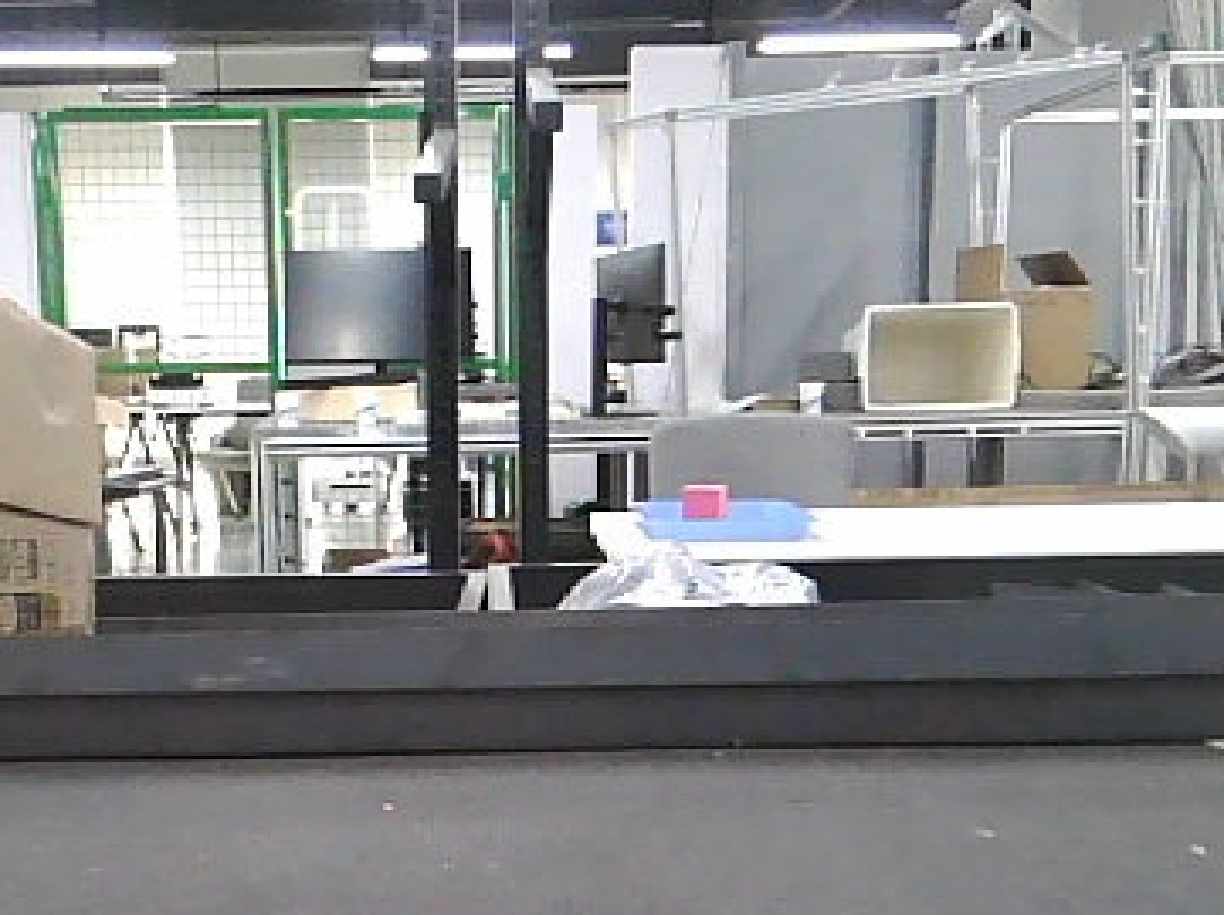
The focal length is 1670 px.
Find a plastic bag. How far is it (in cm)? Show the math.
Pixel: (662, 577)
Endpoints: (584, 577), (797, 573)
Span in the image = √((797 - 584)² + (577 - 573)²) = 213 px
True span ≈ 22.0 cm
Depth = focal length · true span / span in the image = 1670 · 22.0 / 213 = 172.5 cm
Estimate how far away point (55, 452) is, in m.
1.14
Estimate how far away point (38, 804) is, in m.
0.92
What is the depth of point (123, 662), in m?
0.99
